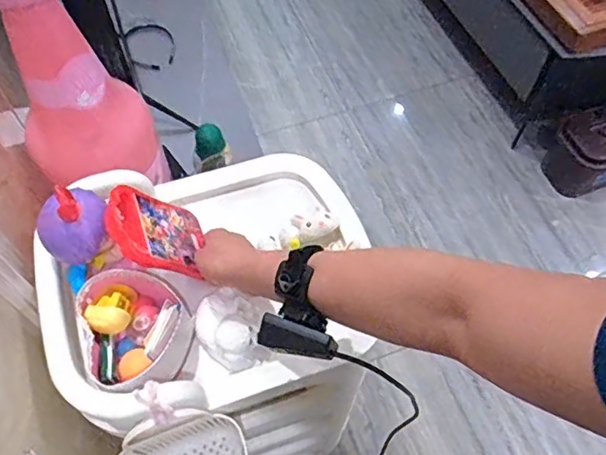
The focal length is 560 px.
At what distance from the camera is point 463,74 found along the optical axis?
2006 millimetres

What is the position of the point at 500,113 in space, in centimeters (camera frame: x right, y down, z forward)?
(65.9, -38.2, 186.0)

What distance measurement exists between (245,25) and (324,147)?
66.3 cm

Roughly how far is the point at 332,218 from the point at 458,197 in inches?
42.74

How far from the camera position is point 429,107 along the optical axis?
6.233 feet

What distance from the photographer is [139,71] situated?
1.363m

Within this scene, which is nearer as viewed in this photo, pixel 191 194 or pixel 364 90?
pixel 191 194

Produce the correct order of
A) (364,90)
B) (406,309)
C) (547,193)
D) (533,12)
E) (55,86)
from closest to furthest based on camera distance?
(406,309) < (55,86) < (533,12) < (547,193) < (364,90)

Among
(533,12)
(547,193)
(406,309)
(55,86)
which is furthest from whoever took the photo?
(547,193)

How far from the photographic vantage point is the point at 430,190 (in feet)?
5.640

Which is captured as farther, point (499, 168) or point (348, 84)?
point (348, 84)

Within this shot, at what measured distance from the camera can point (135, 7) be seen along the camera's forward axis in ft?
5.251

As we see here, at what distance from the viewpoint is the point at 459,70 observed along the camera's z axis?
2.011m

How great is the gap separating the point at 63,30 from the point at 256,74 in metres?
1.391

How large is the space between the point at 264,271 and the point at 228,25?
5.883ft

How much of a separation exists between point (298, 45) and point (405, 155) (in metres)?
0.602

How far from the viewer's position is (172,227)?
636 millimetres

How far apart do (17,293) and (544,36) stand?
1.447 meters

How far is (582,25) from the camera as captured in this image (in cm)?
138.8

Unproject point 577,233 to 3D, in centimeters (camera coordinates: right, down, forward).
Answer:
(79.7, 1.8, 161.9)

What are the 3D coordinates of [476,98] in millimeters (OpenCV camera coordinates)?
(607, -452, 1952)

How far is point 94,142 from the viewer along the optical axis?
73.7cm

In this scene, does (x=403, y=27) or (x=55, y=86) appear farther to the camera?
(x=403, y=27)
